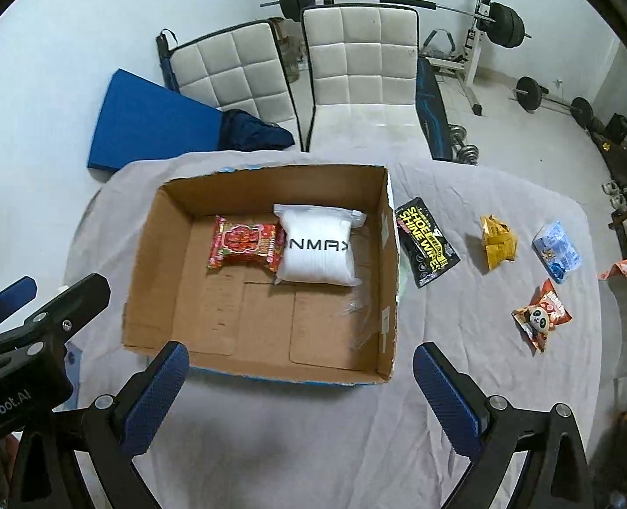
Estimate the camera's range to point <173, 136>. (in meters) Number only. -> 0.661
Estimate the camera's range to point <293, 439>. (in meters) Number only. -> 0.299
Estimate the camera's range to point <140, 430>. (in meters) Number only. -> 0.059
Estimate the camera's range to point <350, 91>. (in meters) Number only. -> 0.878
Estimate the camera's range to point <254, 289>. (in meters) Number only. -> 0.385
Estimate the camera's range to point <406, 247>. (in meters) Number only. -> 0.383
